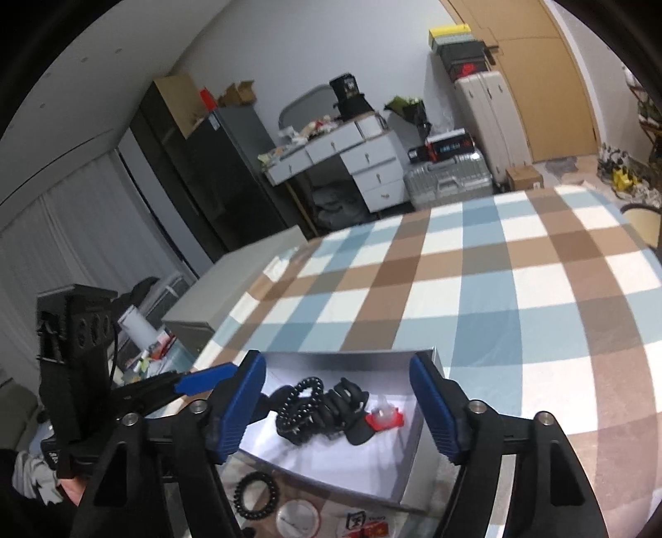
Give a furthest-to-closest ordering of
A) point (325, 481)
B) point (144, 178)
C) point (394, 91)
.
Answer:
point (144, 178)
point (394, 91)
point (325, 481)

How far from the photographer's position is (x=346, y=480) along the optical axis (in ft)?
0.50

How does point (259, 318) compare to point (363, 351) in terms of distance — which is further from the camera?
point (259, 318)

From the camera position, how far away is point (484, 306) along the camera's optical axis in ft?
0.74

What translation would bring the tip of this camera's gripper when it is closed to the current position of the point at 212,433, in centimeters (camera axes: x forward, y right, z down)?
(-6.7, -4.0, 0.8)

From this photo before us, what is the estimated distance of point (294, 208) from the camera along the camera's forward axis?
206.9 centimetres

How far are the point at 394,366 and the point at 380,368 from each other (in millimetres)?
11

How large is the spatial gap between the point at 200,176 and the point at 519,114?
2781 millimetres

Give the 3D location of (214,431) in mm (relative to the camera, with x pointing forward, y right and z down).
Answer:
(63, -38, 44)

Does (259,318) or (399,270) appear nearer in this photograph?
(399,270)

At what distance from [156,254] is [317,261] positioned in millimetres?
3188

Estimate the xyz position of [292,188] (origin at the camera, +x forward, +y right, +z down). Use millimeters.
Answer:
(1907, -365, -786)

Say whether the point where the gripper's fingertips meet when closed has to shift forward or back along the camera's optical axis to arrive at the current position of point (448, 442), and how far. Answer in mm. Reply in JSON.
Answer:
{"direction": "back", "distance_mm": 64}

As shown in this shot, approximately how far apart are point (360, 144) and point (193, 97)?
77.26 inches

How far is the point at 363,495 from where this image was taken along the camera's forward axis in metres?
0.09

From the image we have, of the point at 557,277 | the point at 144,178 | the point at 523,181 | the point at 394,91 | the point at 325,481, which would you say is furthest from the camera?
the point at 144,178

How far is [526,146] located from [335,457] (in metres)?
1.66

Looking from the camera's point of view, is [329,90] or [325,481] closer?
[325,481]

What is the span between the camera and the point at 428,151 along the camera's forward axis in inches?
46.15

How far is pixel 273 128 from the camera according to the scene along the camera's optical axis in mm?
1931

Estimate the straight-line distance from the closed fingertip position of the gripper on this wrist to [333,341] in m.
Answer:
0.17

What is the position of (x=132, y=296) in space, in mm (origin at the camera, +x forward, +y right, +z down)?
(1717, -1818, 79)

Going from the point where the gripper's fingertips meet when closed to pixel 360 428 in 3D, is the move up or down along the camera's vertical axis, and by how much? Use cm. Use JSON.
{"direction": "down", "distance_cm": 7.4}

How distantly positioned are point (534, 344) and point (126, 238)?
365.2 centimetres

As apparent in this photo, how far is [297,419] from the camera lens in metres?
0.17

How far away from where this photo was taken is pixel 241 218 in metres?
2.12

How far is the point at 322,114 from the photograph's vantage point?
1680mm
